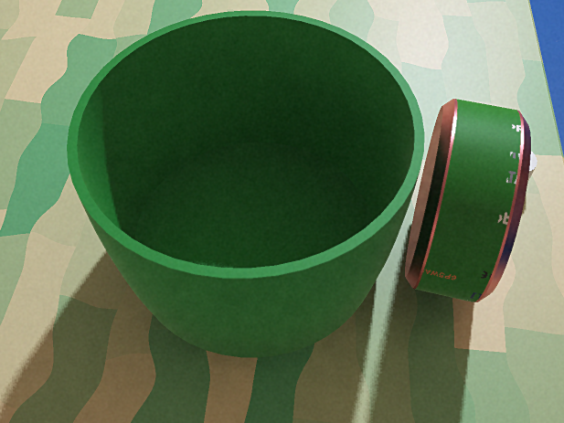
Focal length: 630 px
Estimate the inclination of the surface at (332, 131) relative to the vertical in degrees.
7°

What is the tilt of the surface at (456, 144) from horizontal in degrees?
8°

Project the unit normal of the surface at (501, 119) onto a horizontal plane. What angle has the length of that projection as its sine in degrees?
17°

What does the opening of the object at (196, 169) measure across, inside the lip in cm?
13 cm

